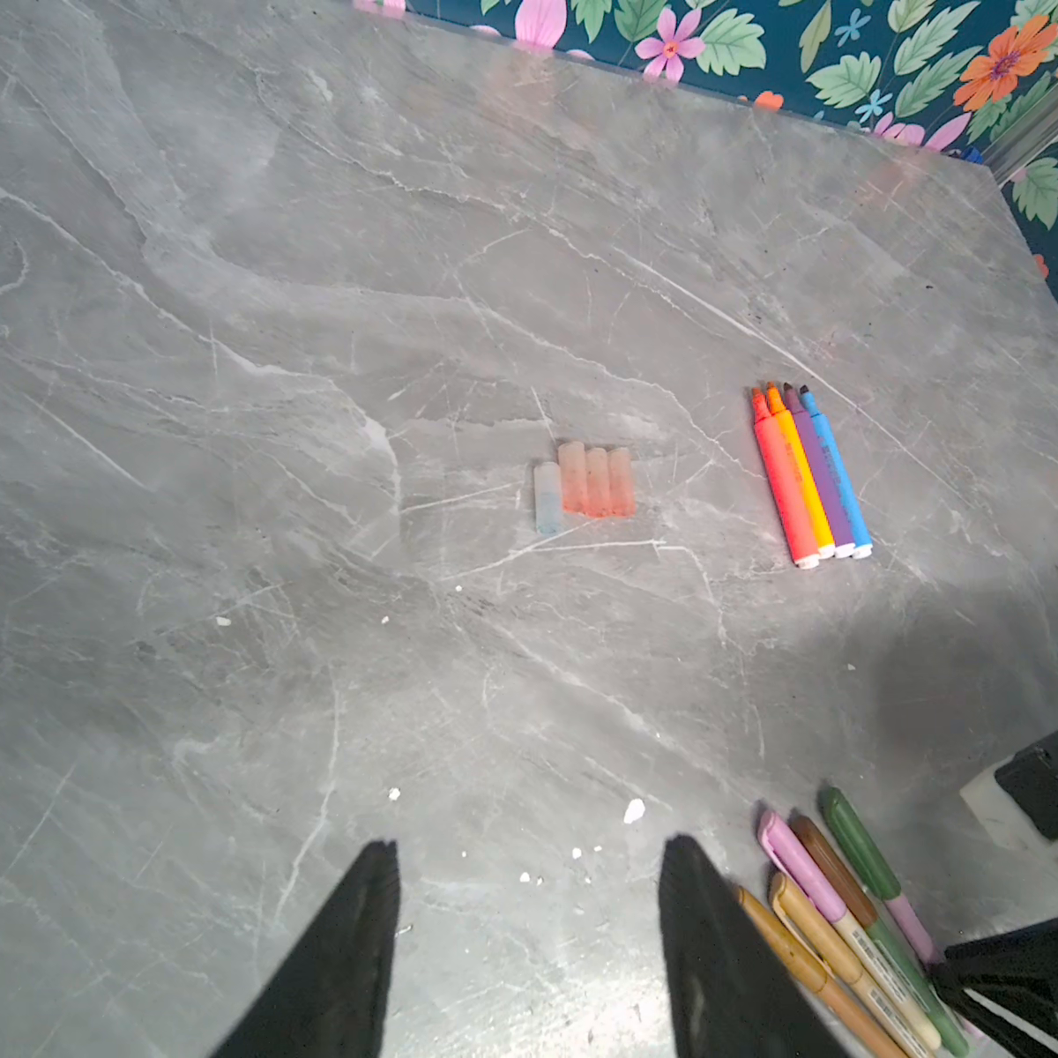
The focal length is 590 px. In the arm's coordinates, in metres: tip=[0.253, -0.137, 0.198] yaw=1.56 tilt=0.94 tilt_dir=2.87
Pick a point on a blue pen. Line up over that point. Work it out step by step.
Blue pen: pixel (819, 420)
Going straight down, the gripper lands at: (382, 845)
Error right in the image ~ 0.276 m
Error up in the image ~ 0.251 m
Image right, in the arm's axes = (cos(yaw), sin(yaw)) = (cos(1.56), sin(1.56)) = (0.011, 1.000)
Image up, in the arm's axes = (-sin(yaw), cos(yaw)) = (-1.000, 0.011)
Move = error right * image right + error up * image up = 0.276 * (0.011, 1.000) + 0.251 * (-1.000, 0.011) = (-0.248, 0.279) m
Target = tip + move = (0.253, -0.137) + (-0.248, 0.279) = (0.005, 0.142) m
Distance to move = sqrt((-0.248)**2 + 0.279**2) = 0.373 m
Lined up already (within 0.02 m)? 0.373 >= 0.02, so no
